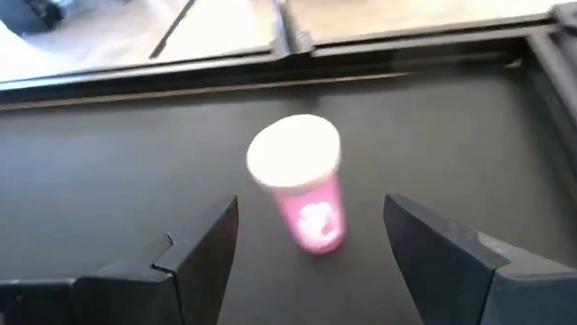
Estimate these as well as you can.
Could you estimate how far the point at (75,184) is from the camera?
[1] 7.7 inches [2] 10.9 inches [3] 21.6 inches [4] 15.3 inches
[1]
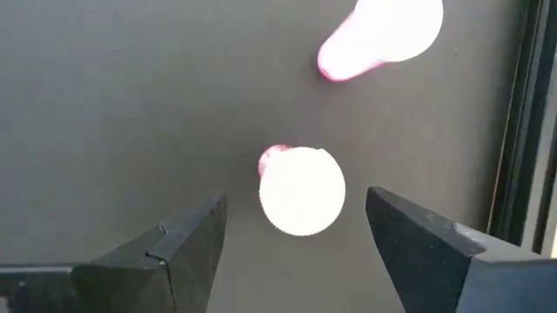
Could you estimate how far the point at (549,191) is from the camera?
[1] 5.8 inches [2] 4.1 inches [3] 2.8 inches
[1]
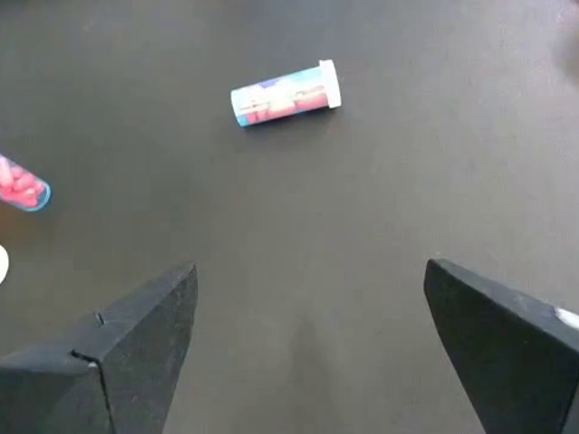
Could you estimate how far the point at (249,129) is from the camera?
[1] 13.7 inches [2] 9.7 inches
[2]
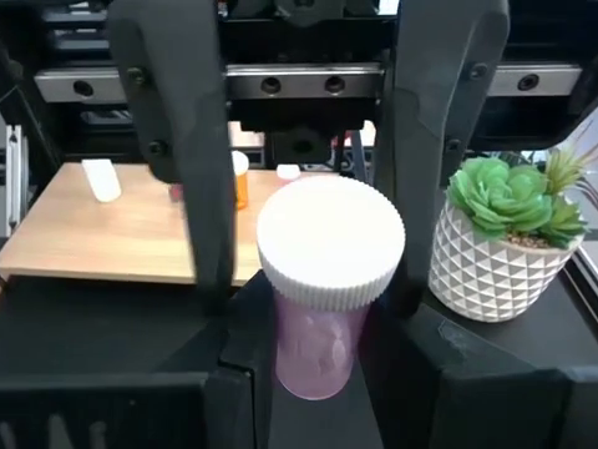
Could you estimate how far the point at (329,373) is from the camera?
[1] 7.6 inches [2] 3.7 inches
[2]
